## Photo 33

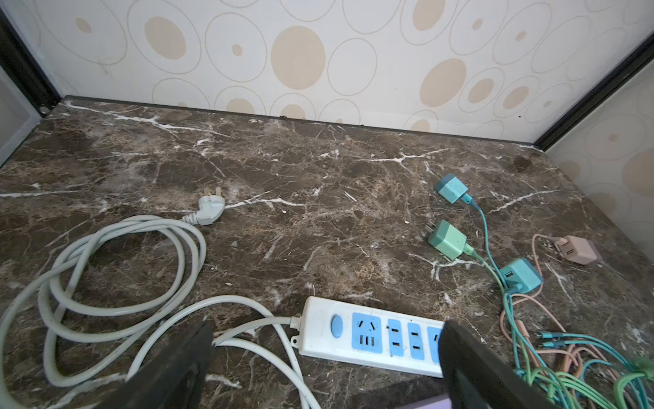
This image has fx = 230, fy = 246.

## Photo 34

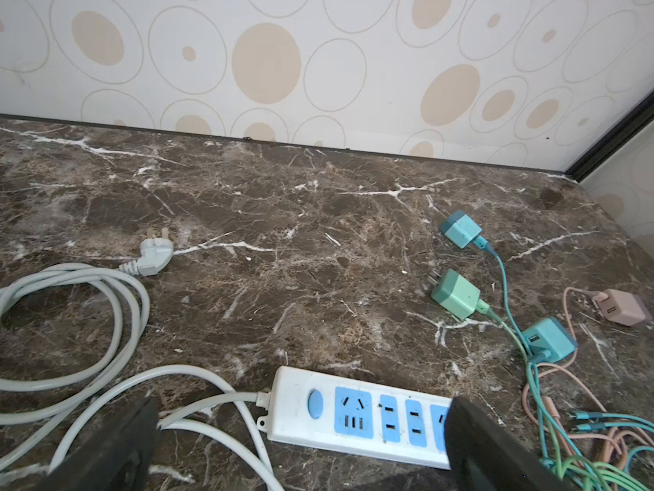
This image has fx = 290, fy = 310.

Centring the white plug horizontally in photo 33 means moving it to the right.
